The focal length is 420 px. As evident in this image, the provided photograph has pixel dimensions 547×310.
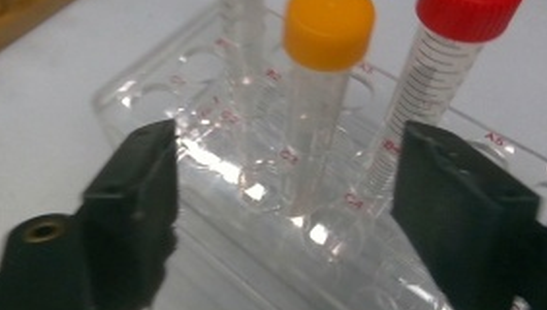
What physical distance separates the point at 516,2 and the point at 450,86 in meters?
0.027

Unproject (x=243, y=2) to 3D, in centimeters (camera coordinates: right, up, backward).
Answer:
(-1.1, 5.4, -14.5)

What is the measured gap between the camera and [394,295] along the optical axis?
17.7 centimetres

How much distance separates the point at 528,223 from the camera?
0.071 m

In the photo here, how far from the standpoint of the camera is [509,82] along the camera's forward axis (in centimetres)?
24.7

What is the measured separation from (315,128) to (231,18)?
0.187 ft

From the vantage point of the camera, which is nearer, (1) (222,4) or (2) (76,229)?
(2) (76,229)

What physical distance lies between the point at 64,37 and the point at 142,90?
5.73 inches

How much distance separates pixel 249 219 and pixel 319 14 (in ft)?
0.392

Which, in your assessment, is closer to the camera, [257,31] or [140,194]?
[140,194]

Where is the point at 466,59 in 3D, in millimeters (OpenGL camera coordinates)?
(47, 23, -104)

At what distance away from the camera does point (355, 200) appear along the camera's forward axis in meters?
0.137

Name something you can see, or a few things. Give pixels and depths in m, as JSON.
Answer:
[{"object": "orange-capped tube", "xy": [324, 80], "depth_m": 0.103}]

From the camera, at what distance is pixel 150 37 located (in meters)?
0.252

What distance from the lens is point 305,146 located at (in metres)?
0.132

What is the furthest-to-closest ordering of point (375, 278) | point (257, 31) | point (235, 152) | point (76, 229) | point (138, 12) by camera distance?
point (138, 12), point (375, 278), point (257, 31), point (235, 152), point (76, 229)

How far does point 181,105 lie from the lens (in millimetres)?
142

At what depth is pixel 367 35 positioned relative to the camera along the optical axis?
3.71 inches
